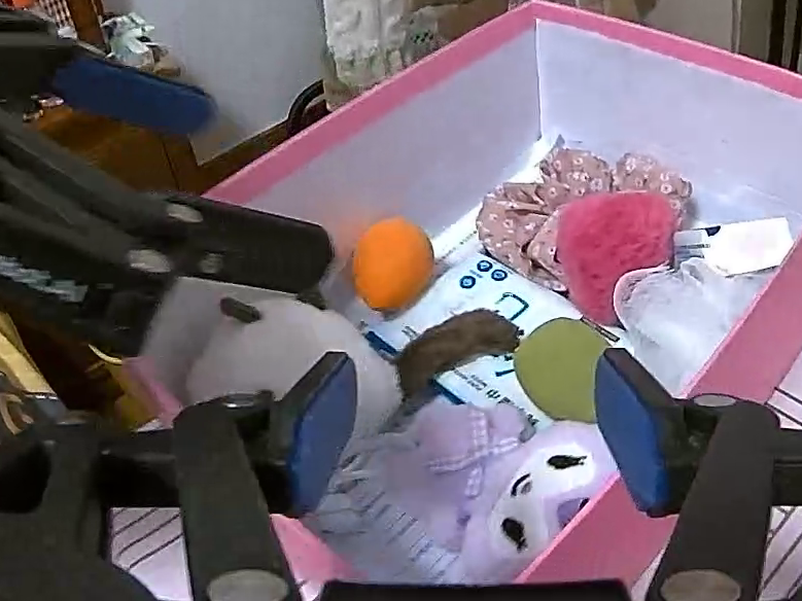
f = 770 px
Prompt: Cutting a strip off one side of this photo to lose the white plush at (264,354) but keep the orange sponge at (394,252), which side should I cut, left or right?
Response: left

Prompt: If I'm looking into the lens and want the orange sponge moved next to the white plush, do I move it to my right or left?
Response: right

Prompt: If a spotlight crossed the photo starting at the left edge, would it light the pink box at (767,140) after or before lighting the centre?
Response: after

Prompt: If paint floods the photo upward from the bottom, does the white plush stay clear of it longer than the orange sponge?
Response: no

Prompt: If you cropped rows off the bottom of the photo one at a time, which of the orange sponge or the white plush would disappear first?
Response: the white plush

